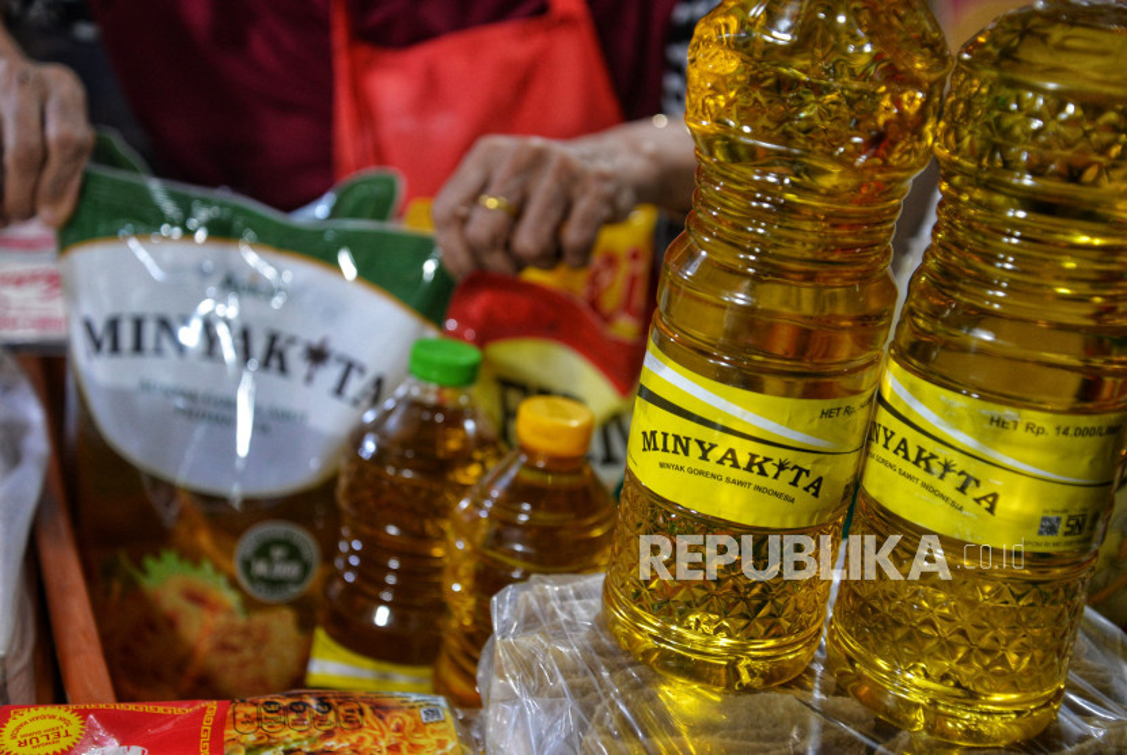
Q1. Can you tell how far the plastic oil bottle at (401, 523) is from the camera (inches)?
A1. 29.4 inches.

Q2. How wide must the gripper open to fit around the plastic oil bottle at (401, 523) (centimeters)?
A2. 5.3 centimeters.

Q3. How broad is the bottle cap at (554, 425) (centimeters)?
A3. 3.1 centimeters.

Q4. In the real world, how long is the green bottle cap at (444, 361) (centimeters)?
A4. 3.0 centimeters.

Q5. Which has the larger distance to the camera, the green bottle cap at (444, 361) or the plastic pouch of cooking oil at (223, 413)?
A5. The plastic pouch of cooking oil.

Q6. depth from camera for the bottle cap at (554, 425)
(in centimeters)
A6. 62.6 centimeters.

